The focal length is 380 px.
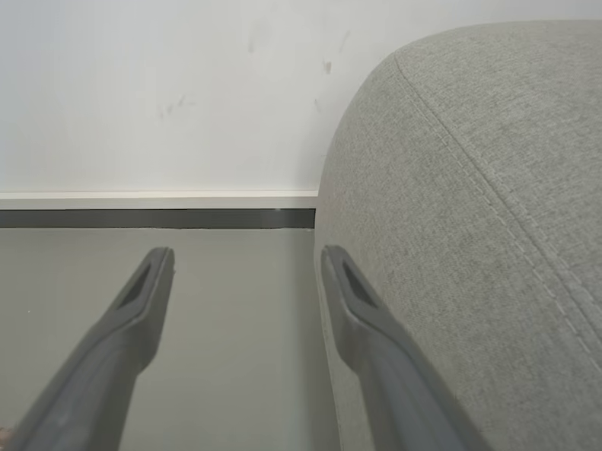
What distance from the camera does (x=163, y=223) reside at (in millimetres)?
570

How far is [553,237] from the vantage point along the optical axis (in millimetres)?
133

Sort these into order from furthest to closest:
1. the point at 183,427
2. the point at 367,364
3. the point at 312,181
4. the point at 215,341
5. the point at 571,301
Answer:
the point at 312,181, the point at 215,341, the point at 183,427, the point at 571,301, the point at 367,364

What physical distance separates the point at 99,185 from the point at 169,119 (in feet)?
0.53

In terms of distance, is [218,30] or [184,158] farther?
[184,158]

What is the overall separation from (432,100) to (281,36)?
0.835 ft

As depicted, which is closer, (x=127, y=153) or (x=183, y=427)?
(x=183, y=427)

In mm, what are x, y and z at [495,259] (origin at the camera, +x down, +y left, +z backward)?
(13, -72, -143)

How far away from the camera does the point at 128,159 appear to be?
1.640ft

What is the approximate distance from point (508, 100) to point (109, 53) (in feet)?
1.34

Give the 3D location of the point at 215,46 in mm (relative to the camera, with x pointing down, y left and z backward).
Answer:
(-201, 96, -414)

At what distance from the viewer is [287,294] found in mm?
502

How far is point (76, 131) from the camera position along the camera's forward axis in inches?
18.36

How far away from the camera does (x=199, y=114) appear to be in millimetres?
464

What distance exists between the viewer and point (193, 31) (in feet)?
1.32

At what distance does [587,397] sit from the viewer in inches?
4.02

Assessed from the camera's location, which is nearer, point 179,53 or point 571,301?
point 571,301

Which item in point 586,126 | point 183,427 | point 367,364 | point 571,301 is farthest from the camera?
point 183,427

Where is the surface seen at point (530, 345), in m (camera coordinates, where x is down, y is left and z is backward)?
(0.038, -0.072, -0.120)

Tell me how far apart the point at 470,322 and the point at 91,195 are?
545 millimetres

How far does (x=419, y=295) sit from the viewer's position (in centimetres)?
16.8

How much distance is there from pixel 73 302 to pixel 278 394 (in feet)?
1.00

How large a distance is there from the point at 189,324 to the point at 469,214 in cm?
39.0
